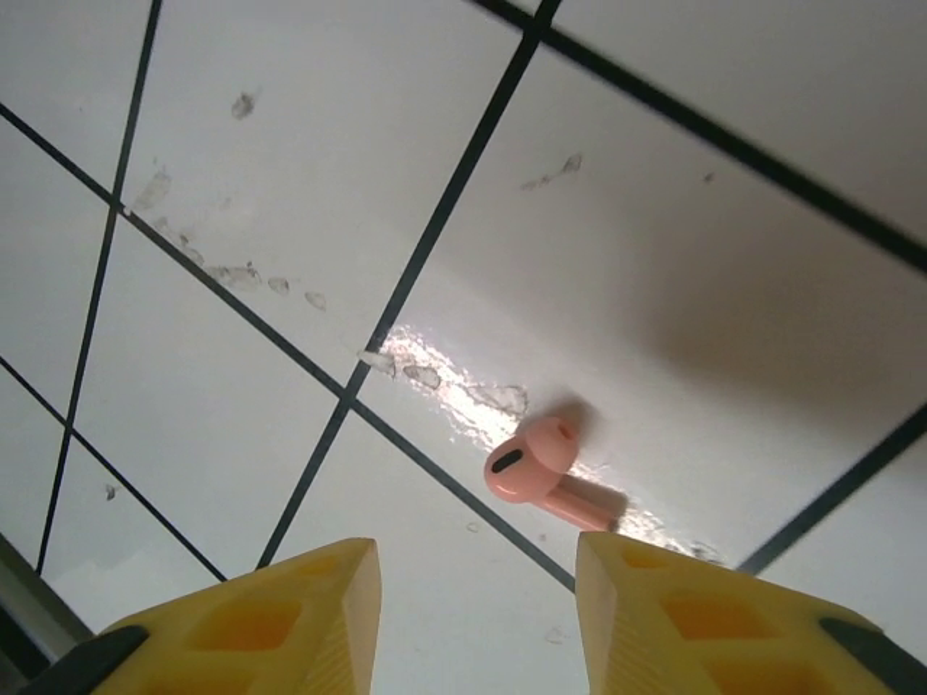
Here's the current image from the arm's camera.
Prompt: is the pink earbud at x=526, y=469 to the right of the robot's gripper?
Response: yes

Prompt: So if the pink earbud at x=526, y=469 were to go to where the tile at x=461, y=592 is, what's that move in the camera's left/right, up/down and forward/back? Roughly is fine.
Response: 14 mm to the left; 41 mm down; 32 mm forward

